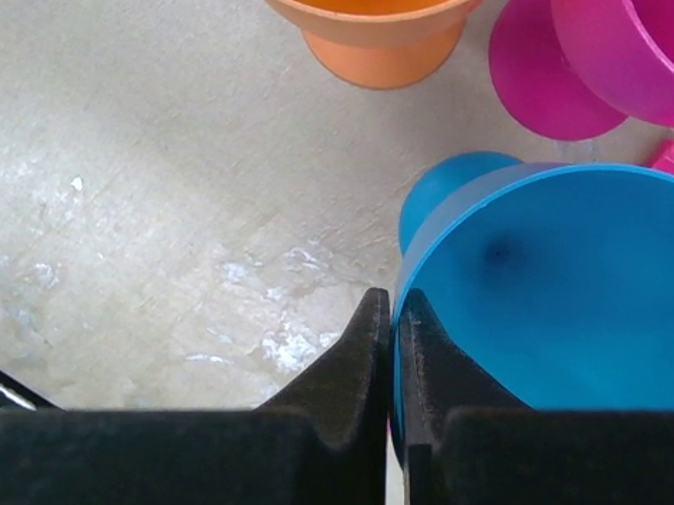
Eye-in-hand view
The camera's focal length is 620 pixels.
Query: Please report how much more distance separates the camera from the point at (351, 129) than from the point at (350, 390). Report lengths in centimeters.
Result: roughly 19.4 cm
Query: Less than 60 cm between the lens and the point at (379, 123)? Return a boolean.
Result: true
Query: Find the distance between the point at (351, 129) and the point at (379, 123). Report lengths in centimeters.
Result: roughly 1.3 cm
